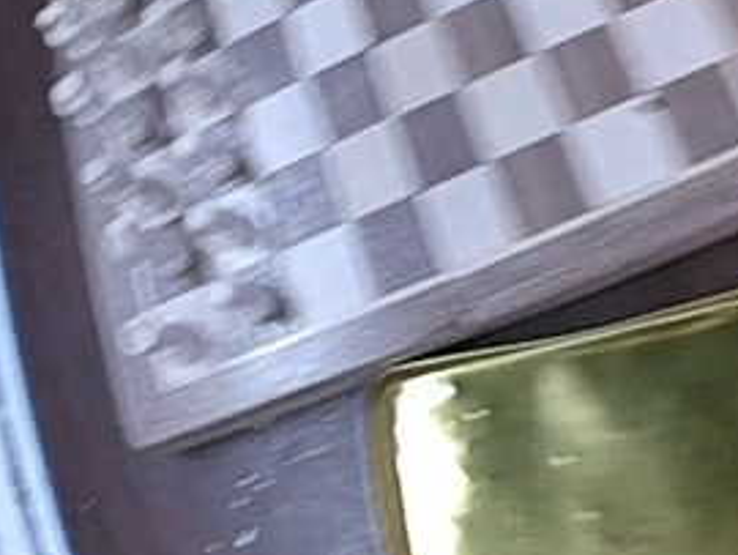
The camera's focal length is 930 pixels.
What's the camera's distance to the surface at (501, 135) (cm)?
31.8 cm
Under 10 cm from the camera, the surface at (567, 203)?
No
which is deeper the surface at (597, 498) or the surface at (118, 72)
The surface at (118, 72)
How far off is the surface at (4, 277) from whoever took this picture (cm)?
42.8 cm
Taking depth into account, what's the distance between the surface at (419, 162) and the surface at (567, 203) (cm)?
5.6 cm
Looking at this photo, what's the depth of the surface at (419, 162) (cm)?
32.9 cm
Is the surface at (378, 181) in excess of 60 cm from the lens?
No
